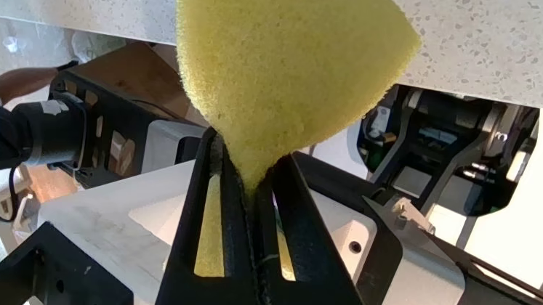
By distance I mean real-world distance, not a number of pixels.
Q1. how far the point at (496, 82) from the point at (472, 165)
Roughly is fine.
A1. ~34 inches

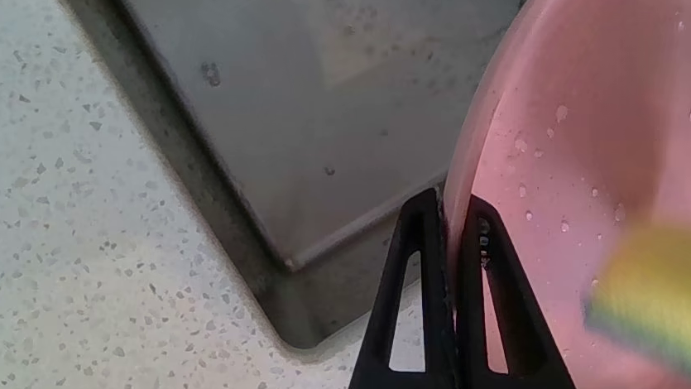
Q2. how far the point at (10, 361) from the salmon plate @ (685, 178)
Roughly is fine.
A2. ~10 inches

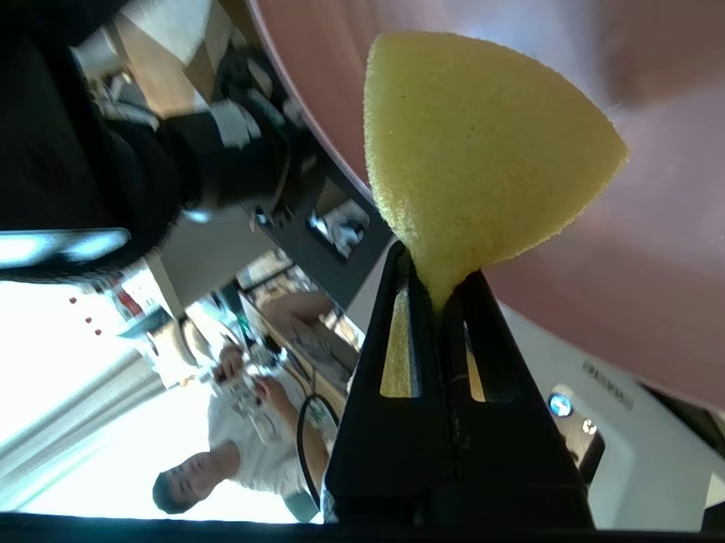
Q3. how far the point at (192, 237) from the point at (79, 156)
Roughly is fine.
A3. ~54 inches

